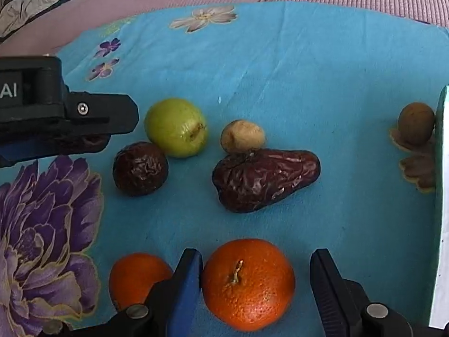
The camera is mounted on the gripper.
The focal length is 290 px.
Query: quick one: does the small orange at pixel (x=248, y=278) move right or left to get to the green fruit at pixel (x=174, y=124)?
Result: left
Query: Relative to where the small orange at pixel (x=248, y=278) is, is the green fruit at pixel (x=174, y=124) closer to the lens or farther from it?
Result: farther
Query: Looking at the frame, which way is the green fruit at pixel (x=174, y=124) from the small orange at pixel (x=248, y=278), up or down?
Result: up
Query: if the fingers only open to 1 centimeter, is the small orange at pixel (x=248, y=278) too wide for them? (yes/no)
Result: Yes
